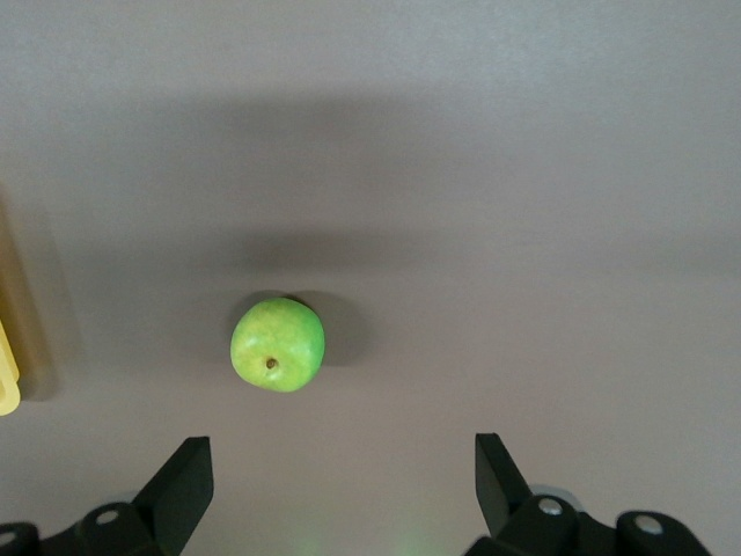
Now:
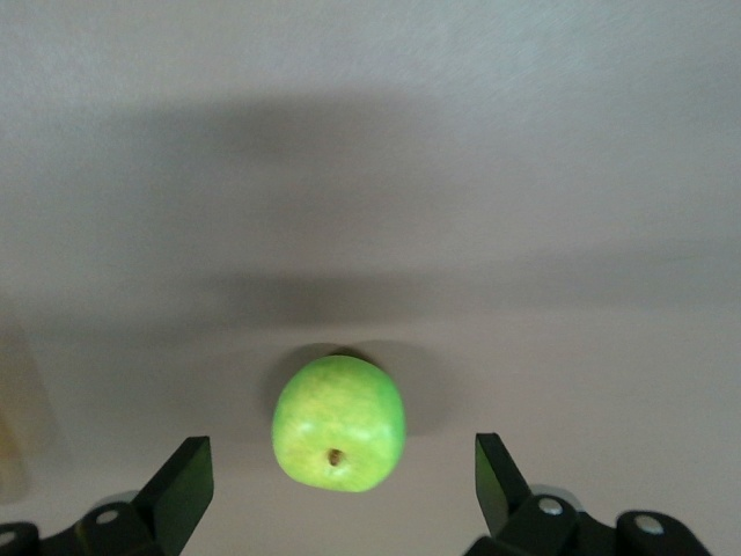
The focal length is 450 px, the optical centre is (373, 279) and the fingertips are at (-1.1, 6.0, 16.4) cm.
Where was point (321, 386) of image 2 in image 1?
[263, 313]
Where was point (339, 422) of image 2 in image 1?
[272, 336]
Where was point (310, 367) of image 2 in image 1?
[259, 303]
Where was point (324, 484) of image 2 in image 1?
[263, 383]
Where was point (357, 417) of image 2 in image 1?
[285, 334]
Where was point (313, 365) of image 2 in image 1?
[261, 302]
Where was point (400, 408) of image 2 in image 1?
[320, 335]
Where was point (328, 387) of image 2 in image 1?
[268, 314]
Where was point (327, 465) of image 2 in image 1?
[264, 367]
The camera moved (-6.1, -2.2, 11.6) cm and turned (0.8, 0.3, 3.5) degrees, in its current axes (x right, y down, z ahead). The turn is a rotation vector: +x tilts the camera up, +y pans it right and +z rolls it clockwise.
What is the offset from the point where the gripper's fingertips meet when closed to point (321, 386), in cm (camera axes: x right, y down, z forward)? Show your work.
Same point in image 1: (263, 313)
Lens distortion: small
With the camera's turn undone = (263, 313) rotated by (-0.8, -0.3, -3.5) degrees = (263, 326)
Shift in y = 326 - 386 = -60 px
Pixels from centre = 326 - 279 = 47 px
Depth = (focal length × move down - pixels from centre × move ahead) / shift = (450 × (-2.2) - 47 × 11.6) / (-60) = (-990 - 545.2) / (-60) = -1535.2 / (-60) = 25.6 cm
Right of the camera = (x - centre x) × depth / focal length = (321 - 373) × 25.6 / 450 = -3.0 cm
Down from the camera = (y - centre y) × depth / focal length = (386 - 279) × 25.6 / 450 = 6.1 cm
Offset = (right, down, depth) - fingertips = (-3.0, 6.1, 25.6) - (-1.1, 6.0, 16.4) = (-1.9, 0.1, 9.2) cm
Would the fingertips close on that exact spot? no
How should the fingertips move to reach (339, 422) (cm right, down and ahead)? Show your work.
Same point in image 1: (272, 336)
Lens distortion: small
With the camera's turn undone = (272, 336) rotated by (-0.8, -0.3, -3.5) degrees = (273, 349)
Shift in y = 349 - 422 = -73 px
Pixels from centre = 349 - 279 = 70 px
Depth = (focal length × move down - pixels from centre × move ahead) / shift = (450 × (-2.2) - 70 × 11.6) / (-73) = (-990 - 812) / (-73) = -1802 / (-73) = 24.7 cm
Right of the camera = (x - centre x) × depth / focal length = (339 - 373) × 24.7 / 450 = -1.9 cm
Down from the camera = (y - centre y) × depth / focal length = (422 - 279) × 24.7 / 450 = 7.8 cm
Offset = (right, down, depth) - fingertips = (-1.9, 7.8, 24.7) - (-1.1, 6.0, 16.4) = (-0.8, 1.8, 8.3) cm
Would the fingertips close on that exact spot? no
